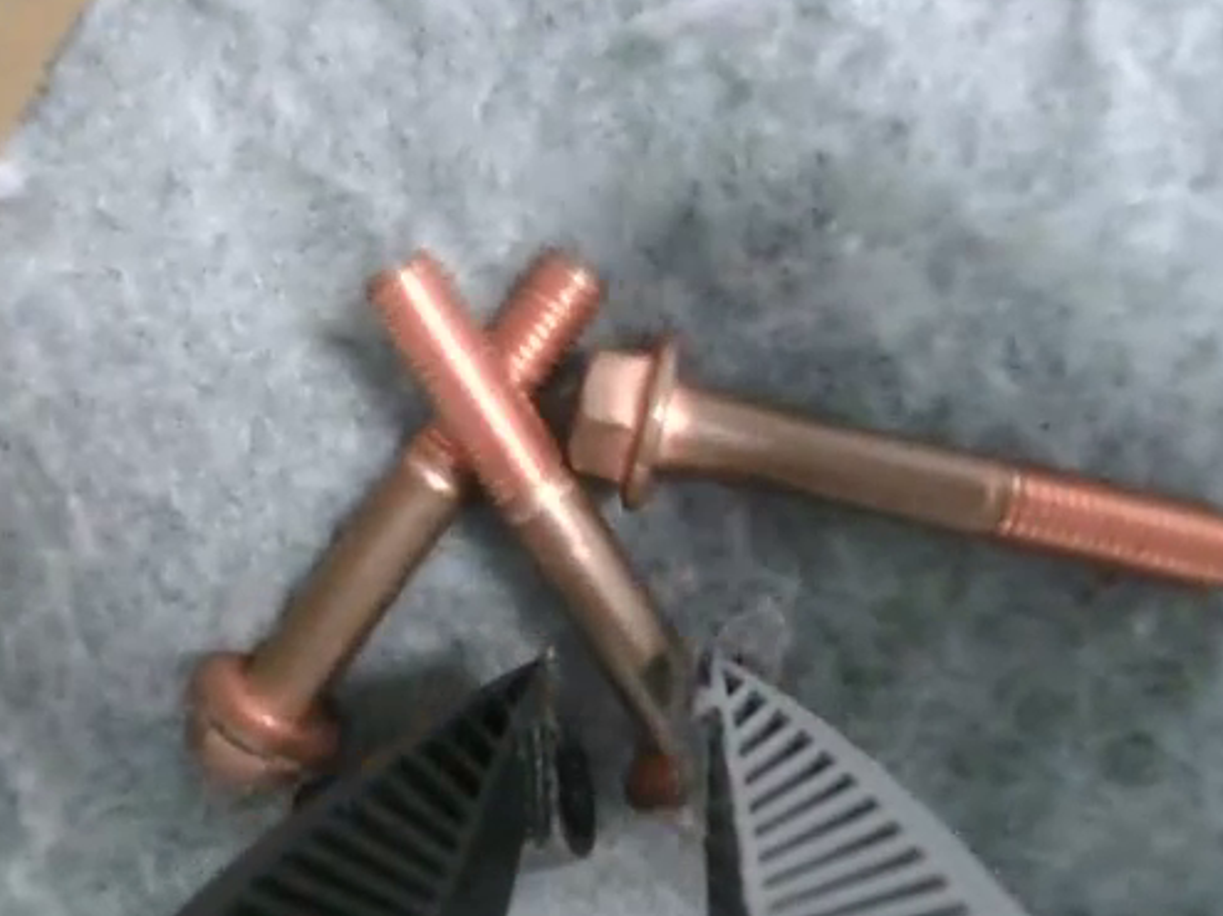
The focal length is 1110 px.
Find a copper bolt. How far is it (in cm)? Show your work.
Pixel: (644, 424)
Edges: (580, 403), (1131, 571)
Span in the image = √((1131 − 580)² + (571 − 403)²) = 576 px
Real span ≈ 6.4 cm
Distance = focal length × real span ÷ span in the image = 1110 × 6.4 ÷ 576 = 12.3 cm
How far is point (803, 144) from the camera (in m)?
0.122
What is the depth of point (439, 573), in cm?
13.9
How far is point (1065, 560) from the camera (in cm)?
12.6
